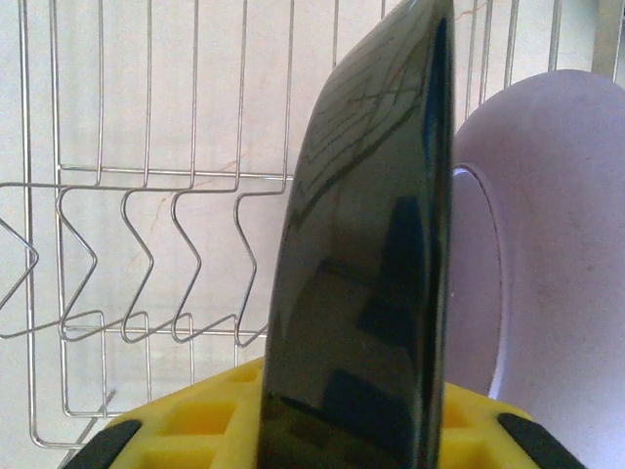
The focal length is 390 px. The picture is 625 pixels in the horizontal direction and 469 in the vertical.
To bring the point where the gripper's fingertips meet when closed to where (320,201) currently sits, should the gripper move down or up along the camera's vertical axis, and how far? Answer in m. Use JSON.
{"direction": "up", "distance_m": 0.040}

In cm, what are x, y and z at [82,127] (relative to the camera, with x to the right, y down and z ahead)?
(-16.0, -7.4, 26.4)

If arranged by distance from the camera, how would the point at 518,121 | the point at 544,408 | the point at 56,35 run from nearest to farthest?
the point at 544,408
the point at 518,121
the point at 56,35

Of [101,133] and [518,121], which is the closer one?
[518,121]

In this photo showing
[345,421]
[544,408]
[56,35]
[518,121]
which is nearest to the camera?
[345,421]

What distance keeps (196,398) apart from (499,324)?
101 millimetres

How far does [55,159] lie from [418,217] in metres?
0.300

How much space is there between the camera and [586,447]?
100 millimetres

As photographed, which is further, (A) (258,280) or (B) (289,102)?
(A) (258,280)

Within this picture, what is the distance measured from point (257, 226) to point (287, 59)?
11.5 centimetres

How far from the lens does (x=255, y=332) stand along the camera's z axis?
284mm

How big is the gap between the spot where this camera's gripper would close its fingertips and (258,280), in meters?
0.191

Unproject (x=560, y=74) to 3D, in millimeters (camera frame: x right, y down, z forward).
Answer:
(82, -53, 126)

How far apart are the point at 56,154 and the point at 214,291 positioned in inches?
5.76

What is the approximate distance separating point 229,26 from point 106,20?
8.3cm

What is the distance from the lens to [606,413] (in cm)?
9.7

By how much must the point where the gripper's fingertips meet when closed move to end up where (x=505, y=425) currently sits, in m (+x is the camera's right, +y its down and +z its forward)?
(0.029, -0.004, -0.033)

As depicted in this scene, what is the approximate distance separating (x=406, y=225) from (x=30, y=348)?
1.111 ft

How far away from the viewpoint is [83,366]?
0.942ft

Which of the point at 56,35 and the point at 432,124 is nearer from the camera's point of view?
the point at 432,124

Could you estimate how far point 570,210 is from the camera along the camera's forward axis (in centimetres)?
10.8

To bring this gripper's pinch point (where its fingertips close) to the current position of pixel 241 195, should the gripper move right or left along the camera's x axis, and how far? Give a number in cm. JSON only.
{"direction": "left", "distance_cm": 5.1}

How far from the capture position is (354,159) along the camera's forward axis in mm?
53

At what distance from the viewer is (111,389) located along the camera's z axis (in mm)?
291

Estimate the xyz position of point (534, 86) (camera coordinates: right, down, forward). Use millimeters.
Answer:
(78, -52, 133)

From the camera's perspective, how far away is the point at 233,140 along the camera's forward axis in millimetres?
264

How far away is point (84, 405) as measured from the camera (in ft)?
0.957
